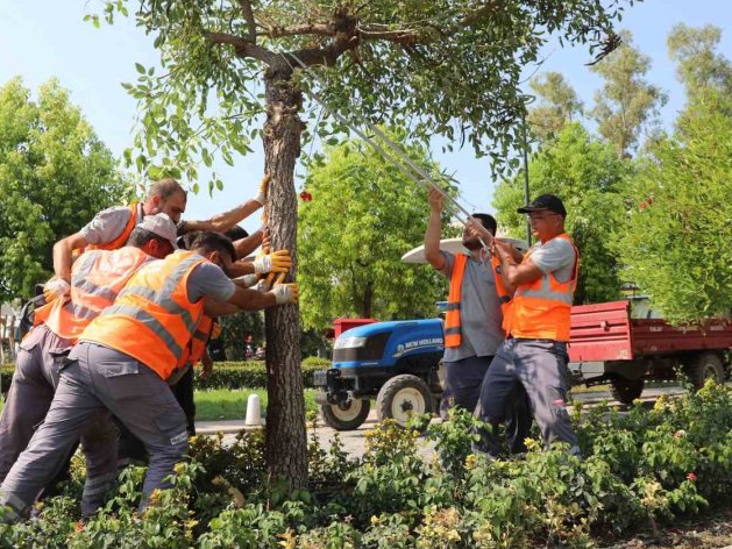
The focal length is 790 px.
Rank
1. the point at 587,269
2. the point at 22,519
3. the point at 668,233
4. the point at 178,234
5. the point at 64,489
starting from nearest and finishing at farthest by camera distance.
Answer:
the point at 22,519 < the point at 64,489 < the point at 178,234 < the point at 668,233 < the point at 587,269

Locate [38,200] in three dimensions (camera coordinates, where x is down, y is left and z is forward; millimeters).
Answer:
(-1869, 8275, 20017)

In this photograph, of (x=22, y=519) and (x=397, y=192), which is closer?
(x=22, y=519)

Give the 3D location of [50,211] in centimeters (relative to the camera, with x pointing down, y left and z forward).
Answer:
(-161, 799, 2003)

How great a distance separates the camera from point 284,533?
3352mm

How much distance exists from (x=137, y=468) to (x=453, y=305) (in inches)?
100

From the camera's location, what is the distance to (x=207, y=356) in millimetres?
5420

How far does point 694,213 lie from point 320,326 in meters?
21.9

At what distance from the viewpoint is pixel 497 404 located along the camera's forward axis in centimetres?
499

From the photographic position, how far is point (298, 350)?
4.54 m

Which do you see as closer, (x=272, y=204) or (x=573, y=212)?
(x=272, y=204)

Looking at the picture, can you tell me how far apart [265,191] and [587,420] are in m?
2.71

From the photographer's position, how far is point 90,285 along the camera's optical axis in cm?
426

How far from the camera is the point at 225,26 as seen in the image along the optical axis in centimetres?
487

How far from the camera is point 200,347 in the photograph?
484 centimetres

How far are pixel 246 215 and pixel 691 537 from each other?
136 inches

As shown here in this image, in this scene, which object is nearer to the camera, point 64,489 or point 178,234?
point 64,489

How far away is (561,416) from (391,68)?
2.72 metres

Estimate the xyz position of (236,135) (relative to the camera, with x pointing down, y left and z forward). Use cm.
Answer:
(-89, 82, 504)

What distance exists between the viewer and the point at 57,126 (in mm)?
21346

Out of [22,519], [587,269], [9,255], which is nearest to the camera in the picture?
[22,519]

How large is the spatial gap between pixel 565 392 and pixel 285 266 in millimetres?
1837

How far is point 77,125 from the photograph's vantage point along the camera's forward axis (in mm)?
22441
